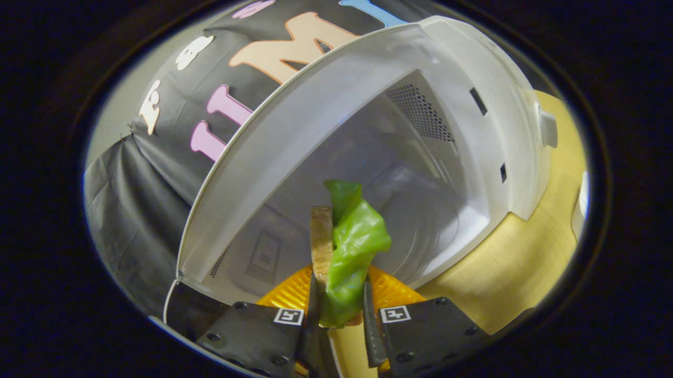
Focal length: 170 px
Prompt: Find the depth of point x=301, y=291.
Response: 8.9 cm

Prompt: Find the depth of the food at x=347, y=247.
Response: 10.2 cm

Prompt: Find the depth of point x=247, y=201.
Response: 8.3 cm

Prompt: Find the depth of point x=461, y=188.
Response: 15.4 cm

Prompt: Find the depth of point x=201, y=151.
Response: 43.7 cm

Prompt: Find the depth of point x=213, y=123.
Response: 39.2 cm

Prompt: Tell me how far it is between the food at x=347, y=247 and point x=461, y=188.
Response: 15.3 cm

Prompt: How far away does point x=255, y=178 sit from the point where this was shot?
Response: 7.7 cm

